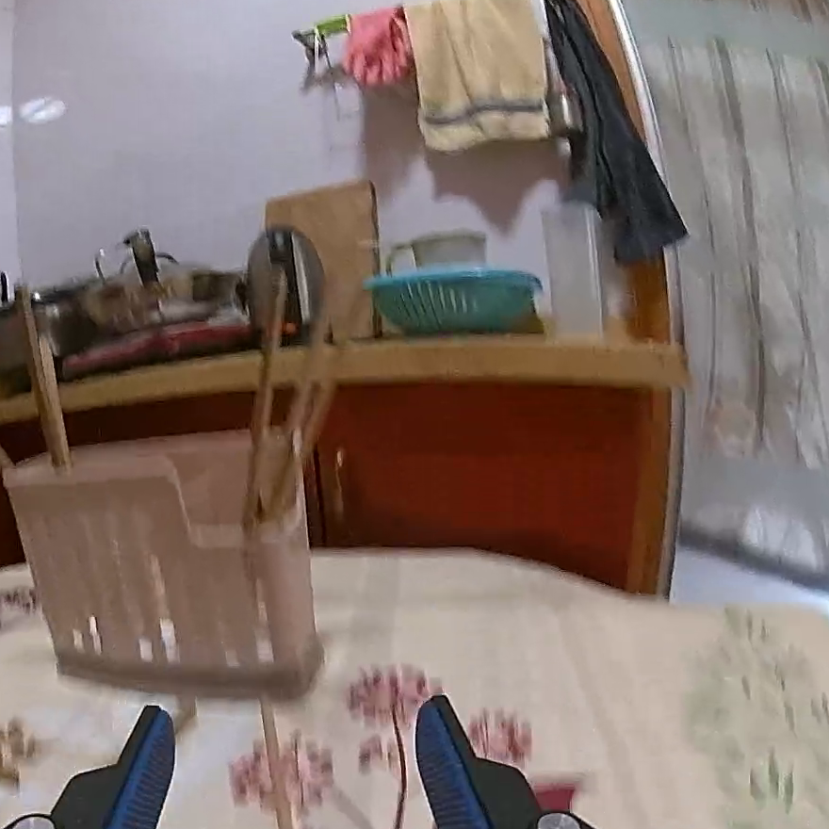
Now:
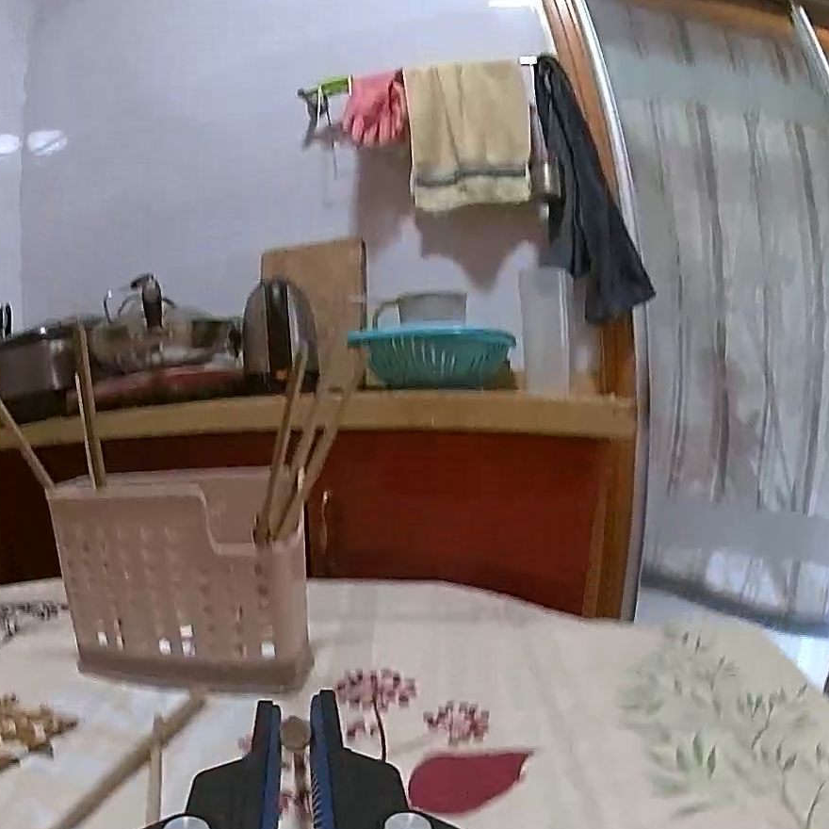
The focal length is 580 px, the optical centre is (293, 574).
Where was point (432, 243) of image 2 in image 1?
[446, 184]
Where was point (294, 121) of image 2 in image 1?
[292, 65]
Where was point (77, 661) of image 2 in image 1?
[56, 666]
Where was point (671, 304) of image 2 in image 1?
[701, 249]
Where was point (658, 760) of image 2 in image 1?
[728, 789]
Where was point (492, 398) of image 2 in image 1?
[517, 345]
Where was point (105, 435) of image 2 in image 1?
[99, 403]
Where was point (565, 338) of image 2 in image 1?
[595, 279]
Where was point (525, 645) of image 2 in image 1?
[570, 634]
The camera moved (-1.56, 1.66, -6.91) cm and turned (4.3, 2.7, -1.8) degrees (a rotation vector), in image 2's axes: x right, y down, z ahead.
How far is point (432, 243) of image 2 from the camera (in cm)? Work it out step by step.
In image 1: (446, 184)
Lens distortion: too large to triangulate
Depth ≈ 105.6 cm
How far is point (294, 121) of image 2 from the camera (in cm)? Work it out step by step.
In image 1: (292, 65)
Lens distortion: too large to triangulate
Depth ≈ 107.5 cm
